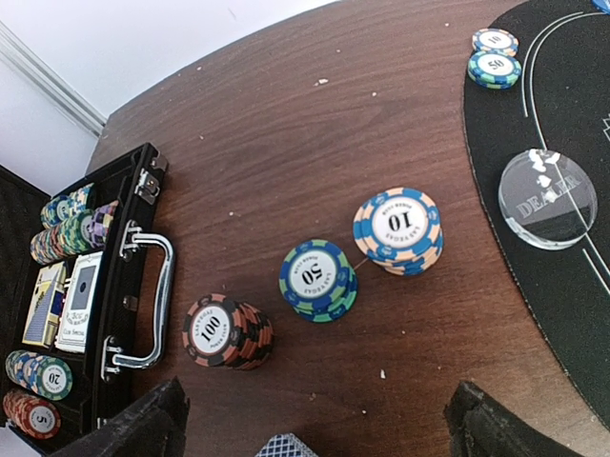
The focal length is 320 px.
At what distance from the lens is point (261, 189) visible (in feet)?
0.755

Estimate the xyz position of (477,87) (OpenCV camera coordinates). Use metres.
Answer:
(0.121, -0.112, 0.199)

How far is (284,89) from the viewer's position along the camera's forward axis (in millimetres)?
276

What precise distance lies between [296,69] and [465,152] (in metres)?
0.188

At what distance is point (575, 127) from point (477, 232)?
0.112 metres

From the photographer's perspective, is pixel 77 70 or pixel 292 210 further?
pixel 77 70

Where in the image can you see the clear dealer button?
(548, 197)

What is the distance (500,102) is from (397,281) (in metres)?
0.148

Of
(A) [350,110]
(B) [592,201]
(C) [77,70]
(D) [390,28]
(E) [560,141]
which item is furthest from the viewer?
(C) [77,70]

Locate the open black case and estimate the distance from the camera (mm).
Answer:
(133, 257), 233 mm

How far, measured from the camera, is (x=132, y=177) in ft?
0.822

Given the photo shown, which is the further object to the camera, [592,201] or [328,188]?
[328,188]

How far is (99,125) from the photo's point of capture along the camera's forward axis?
458 millimetres

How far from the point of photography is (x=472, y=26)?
0.232 m

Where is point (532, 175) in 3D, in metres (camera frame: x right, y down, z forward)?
(0.125, -0.036, 0.153)

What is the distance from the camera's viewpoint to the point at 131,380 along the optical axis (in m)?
0.201

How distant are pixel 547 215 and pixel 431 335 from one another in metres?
0.091

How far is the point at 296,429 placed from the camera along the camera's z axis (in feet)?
0.496

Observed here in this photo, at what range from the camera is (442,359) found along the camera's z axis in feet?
0.465
